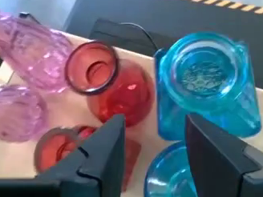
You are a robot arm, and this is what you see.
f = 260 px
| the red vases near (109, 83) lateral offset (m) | left 0.03 |
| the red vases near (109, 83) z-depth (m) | 0.18 |
